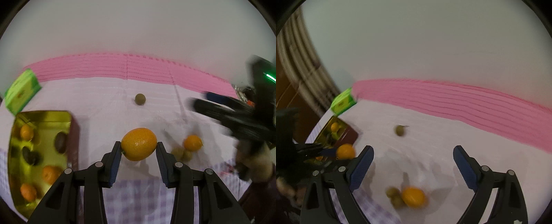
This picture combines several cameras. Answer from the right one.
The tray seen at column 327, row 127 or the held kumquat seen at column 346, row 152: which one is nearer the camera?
the held kumquat

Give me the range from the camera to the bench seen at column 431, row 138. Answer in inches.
approximately 8.9 in

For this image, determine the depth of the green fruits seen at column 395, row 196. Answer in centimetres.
approximately 14.4 cm

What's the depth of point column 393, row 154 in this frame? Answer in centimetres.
approximately 22.3 cm

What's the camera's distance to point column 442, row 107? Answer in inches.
approximately 10.9 in

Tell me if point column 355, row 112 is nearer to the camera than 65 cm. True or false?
true

